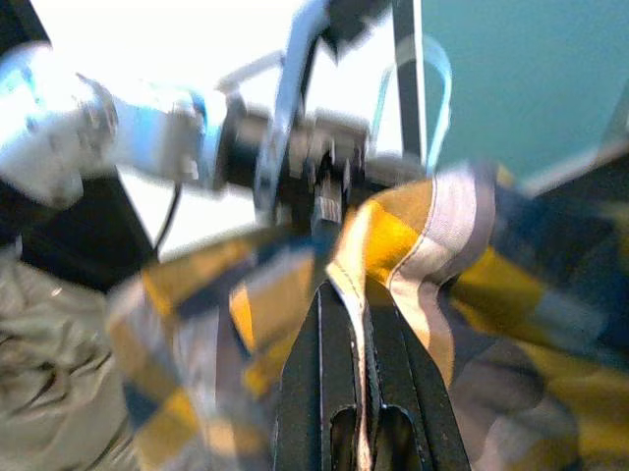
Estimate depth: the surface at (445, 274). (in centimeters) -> It's about 11.7 cm away.
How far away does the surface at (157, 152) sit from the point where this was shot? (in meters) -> Approximately 0.208 m.
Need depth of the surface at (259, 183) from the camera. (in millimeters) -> Roughly 206 mm.
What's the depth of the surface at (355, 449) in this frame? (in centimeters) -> It's about 6.9 cm away.
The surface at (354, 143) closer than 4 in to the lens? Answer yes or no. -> No.
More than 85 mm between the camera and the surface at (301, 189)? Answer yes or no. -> Yes.
